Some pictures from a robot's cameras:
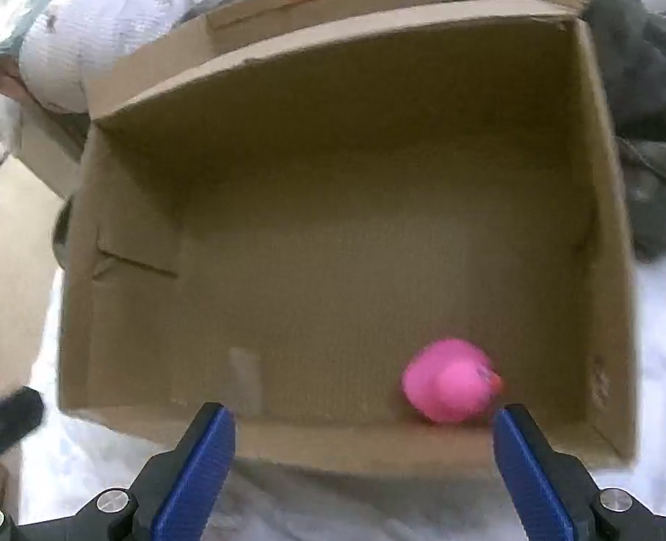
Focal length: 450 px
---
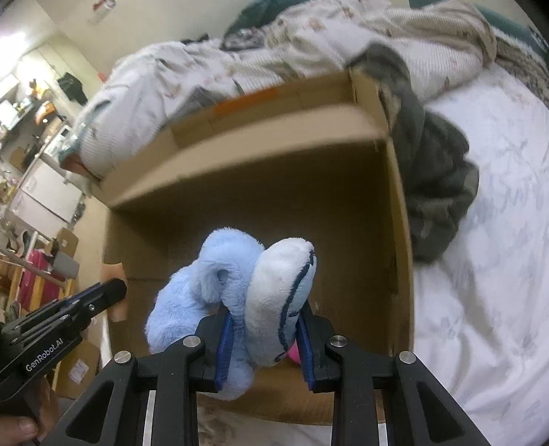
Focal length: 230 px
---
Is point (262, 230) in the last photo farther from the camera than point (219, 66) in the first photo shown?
yes
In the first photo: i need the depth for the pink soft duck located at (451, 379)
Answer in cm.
20.5 centimetres
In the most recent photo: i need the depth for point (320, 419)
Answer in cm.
10.8 centimetres
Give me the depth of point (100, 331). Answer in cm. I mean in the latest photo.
93.3 centimetres
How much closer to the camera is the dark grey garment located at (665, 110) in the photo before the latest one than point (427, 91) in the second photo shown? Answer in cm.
9.3 centimetres
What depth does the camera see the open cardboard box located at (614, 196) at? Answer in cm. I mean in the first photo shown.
13.9 centimetres
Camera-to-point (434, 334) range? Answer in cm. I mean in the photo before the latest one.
24.9 centimetres
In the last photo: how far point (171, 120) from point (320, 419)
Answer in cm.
45.7 centimetres
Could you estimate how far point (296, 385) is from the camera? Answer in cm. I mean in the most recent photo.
16.3 centimetres
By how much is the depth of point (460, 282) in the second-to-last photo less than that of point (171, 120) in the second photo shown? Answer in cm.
10.6 centimetres
